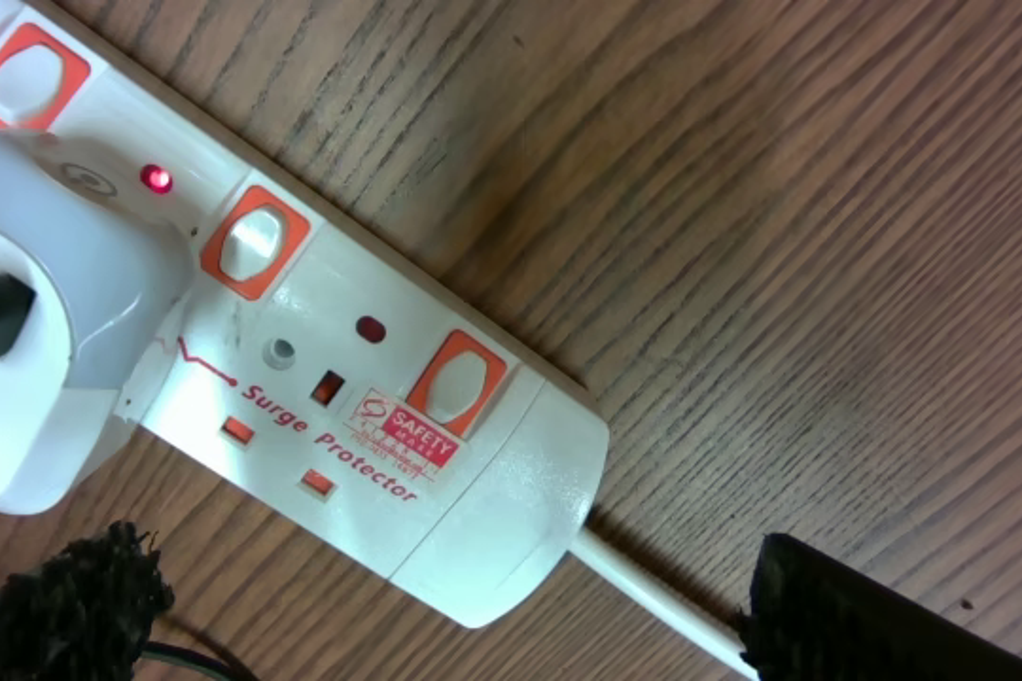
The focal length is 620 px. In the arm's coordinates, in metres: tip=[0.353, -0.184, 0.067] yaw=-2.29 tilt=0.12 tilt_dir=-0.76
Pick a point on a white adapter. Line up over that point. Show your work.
White adapter: pixel (19, 207)
Where the gripper would land: (458, 427)
Error right in the image: about -0.070 m
Error up in the image: about 0.052 m
Image right, in the arm's axes = (cos(yaw), sin(yaw)) = (cos(-2.29), sin(-2.29)) = (-0.659, -0.752)
Image up, in the arm's axes = (-sin(yaw), cos(yaw)) = (0.752, -0.659)
Move = error right * image right + error up * image up = -0.070 * (-0.659, -0.752) + 0.052 * (0.752, -0.659) = (0.085, 0.018) m
Target = tip + move = (0.353, -0.184) + (0.085, 0.018) = (0.438, -0.166) m
Length of the move = sqrt(0.085^2 + 0.018^2) = 0.087 m
Lined up already (within 0.02 m)? 0.087 >= 0.02, so no
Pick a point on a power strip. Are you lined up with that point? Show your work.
Power strip: pixel (356, 398)
Where the gripper would land: (458, 427)
Error right in the image: about -0.024 m
Error up in the image: about 0.007 m
Image right, in the arm's axes = (cos(yaw), sin(yaw)) = (cos(-2.29), sin(-2.29)) = (-0.659, -0.752)
Image up, in the arm's axes = (-sin(yaw), cos(yaw)) = (0.752, -0.659)
Move = error right * image right + error up * image up = -0.024 * (-0.659, -0.752) + 0.007 * (0.752, -0.659) = (0.021, 0.013) m
Target = tip + move = (0.353, -0.184) + (0.021, 0.013) = (0.374, -0.171) m
Length of the move = sqrt(0.021^2 + 0.013^2) = 0.025 m
Lined up (within 0.02 m)? 0.025 >= 0.02, so no
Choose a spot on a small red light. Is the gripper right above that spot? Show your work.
Small red light: pixel (154, 176)
Where the gripper would land: (458, 427)
Error right in the image: about -0.064 m
Error up in the image: about 0.055 m
Image right, in the arm's axes = (cos(yaw), sin(yaw)) = (cos(-2.29), sin(-2.29)) = (-0.659, -0.752)
Image up, in the arm's axes = (-sin(yaw), cos(yaw)) = (0.752, -0.659)
Move = error right * image right + error up * image up = -0.064 * (-0.659, -0.752) + 0.055 * (0.752, -0.659) = (0.084, 0.012) m
Target = tip + move = (0.353, -0.184) + (0.084, 0.012) = (0.437, -0.172) m
Length of the move = sqrt(0.084^2 + 0.012^2) = 0.085 m
Lined up (within 0.02 m)? 0.085 >= 0.02, so no
